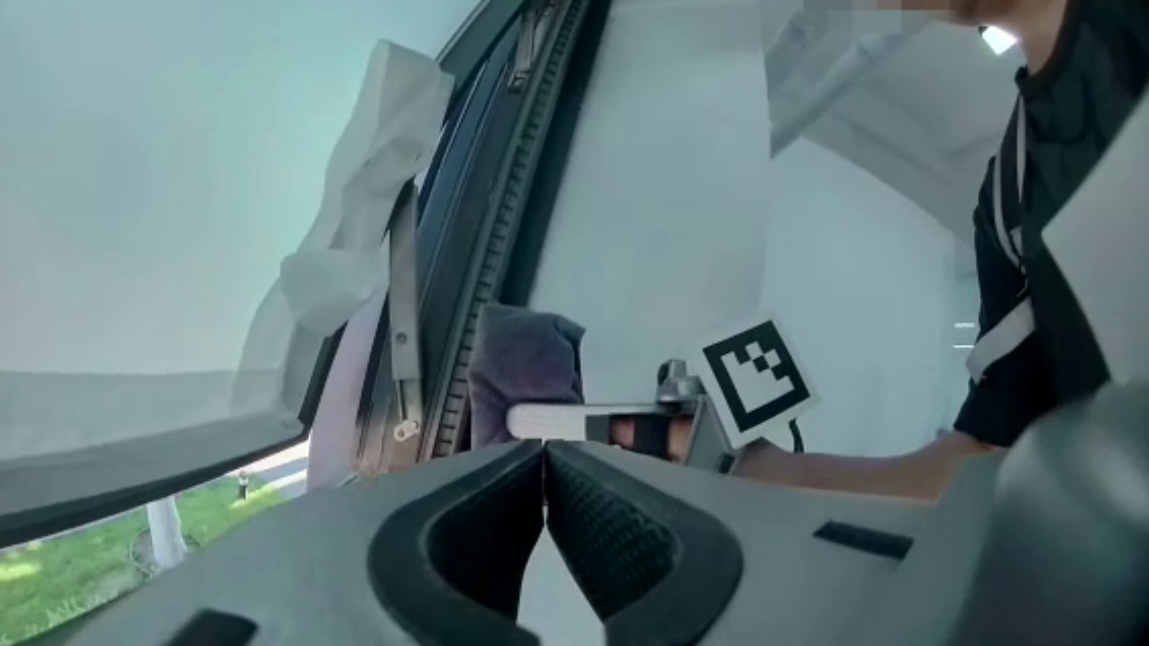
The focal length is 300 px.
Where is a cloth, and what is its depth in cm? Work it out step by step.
Location: (524, 354)
Edges: (467, 375), (579, 375)
Apparent span = 579 - 467 = 112 px
True span ~ 7.7 cm
Depth = focal length * true span / apparent span = 300 * 7.7 / 112 = 20.6 cm
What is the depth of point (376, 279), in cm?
23.8
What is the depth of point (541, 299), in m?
0.333
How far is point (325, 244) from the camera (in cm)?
23.0
